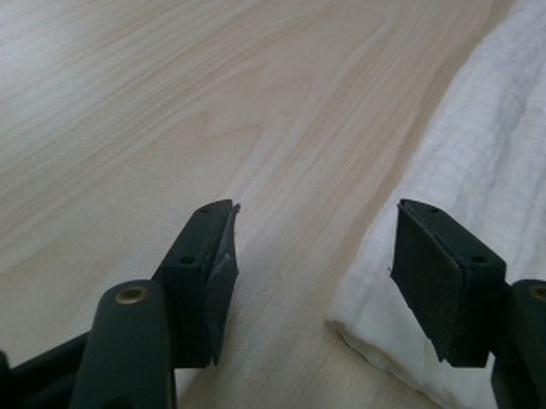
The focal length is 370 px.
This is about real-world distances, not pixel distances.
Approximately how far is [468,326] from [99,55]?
0.176 m

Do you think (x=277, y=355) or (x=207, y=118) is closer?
(x=277, y=355)

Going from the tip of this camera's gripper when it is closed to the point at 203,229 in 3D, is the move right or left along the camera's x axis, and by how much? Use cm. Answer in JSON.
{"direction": "left", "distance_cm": 2.8}

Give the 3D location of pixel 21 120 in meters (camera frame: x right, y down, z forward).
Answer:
(-0.098, -0.033, 0.145)

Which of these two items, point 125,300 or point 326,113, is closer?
point 125,300

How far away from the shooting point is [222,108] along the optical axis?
0.162 m

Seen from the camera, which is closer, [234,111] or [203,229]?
[203,229]

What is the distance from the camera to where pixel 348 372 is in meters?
0.116

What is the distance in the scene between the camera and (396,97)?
180mm

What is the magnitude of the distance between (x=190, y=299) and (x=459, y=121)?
0.491 ft

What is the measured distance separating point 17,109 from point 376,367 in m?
0.164

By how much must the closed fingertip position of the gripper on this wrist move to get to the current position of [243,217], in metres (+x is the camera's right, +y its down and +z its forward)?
(-0.023, -0.003, 0.024)

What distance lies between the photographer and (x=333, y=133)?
0.163 metres

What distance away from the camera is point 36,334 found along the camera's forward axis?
0.109 meters

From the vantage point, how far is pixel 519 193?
0.511 feet

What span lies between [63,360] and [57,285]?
0.209 ft

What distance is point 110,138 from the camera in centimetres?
14.6

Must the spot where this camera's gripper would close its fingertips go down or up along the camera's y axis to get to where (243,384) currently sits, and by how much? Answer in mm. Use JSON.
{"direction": "down", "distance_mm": 46}

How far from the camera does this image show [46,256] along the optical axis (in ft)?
0.397

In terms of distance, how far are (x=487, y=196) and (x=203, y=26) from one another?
15.5cm

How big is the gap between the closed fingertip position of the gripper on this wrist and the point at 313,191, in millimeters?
36

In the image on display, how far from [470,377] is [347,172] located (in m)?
0.086

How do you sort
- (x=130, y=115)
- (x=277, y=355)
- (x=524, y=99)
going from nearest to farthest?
(x=277, y=355) → (x=130, y=115) → (x=524, y=99)

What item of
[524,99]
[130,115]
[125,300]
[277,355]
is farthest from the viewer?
[524,99]

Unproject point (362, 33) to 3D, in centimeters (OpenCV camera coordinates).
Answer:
(4.9, -9.4, 20.2)

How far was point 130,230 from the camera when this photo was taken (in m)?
0.129

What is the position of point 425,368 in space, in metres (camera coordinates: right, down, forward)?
(0.043, 0.047, 0.104)
